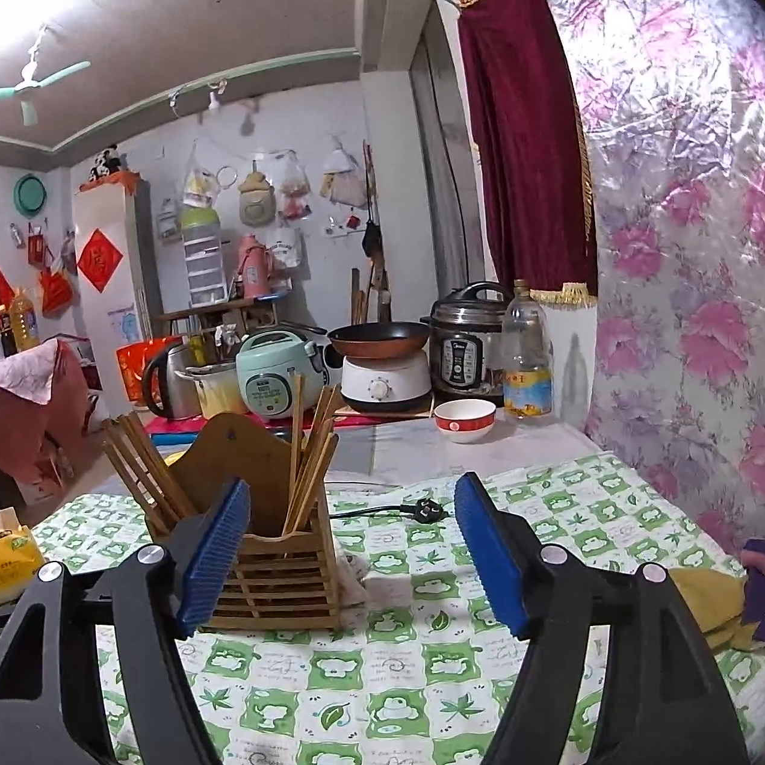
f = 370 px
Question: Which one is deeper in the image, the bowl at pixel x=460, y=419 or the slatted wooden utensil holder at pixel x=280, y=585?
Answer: The bowl

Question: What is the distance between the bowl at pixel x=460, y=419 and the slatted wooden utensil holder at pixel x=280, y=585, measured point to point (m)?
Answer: 0.461 m

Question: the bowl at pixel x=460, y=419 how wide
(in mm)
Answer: 113 mm

